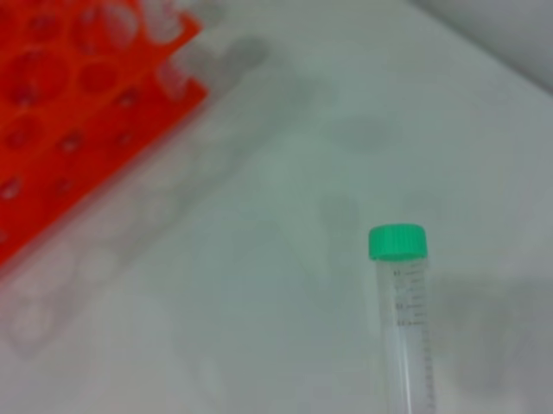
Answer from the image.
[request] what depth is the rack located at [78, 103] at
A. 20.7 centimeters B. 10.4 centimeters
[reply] A
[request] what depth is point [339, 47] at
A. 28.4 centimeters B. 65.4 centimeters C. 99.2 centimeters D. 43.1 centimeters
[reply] A
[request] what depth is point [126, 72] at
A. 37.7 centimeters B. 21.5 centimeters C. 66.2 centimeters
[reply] B
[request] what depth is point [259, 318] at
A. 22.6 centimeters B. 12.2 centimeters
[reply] A
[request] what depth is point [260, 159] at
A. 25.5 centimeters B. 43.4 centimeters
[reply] A
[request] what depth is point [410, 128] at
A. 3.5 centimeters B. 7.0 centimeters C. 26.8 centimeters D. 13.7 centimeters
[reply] C
